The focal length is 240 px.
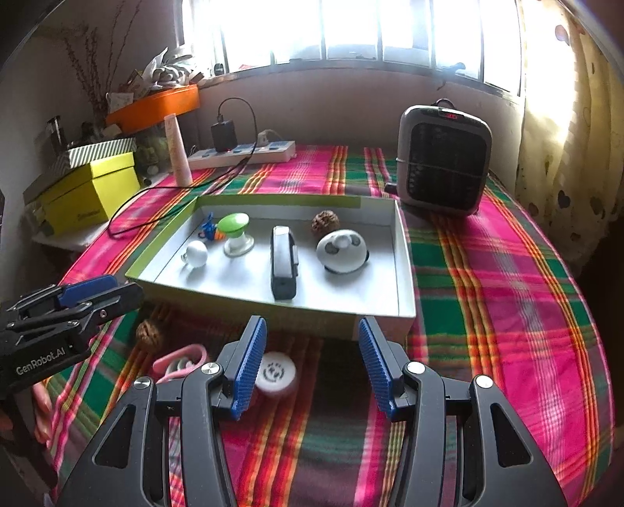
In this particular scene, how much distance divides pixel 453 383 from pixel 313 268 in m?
0.16

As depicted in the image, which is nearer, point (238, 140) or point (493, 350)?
point (493, 350)

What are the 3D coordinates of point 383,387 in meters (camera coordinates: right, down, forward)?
(0.026, 0.045, 0.074)

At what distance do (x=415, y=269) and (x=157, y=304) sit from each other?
0.797 ft

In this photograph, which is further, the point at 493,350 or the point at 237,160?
the point at 237,160

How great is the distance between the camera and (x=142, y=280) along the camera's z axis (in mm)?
167

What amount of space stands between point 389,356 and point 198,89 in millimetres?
764

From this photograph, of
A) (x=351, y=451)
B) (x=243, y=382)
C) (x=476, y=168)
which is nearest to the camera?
(x=243, y=382)

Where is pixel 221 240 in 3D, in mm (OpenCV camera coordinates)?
(-99, -24, 258)

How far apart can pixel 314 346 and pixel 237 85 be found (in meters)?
0.67

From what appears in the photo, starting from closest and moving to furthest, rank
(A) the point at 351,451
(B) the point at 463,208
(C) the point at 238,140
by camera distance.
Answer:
(A) the point at 351,451
(B) the point at 463,208
(C) the point at 238,140

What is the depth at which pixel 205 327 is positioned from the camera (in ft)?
0.58

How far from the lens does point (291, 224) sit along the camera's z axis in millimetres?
267

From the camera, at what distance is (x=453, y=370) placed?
13.4 centimetres

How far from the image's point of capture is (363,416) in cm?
12.2

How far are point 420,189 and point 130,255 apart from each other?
0.38m

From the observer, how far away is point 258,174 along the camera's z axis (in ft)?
1.30

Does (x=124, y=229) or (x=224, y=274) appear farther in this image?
(x=124, y=229)

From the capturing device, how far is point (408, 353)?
149 mm

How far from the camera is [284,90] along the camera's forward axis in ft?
1.65

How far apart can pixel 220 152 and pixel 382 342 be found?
20.36 inches

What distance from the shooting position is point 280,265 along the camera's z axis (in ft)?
0.60

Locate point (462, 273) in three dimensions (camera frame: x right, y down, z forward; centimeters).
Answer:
(14.7, 1.1, 19.9)
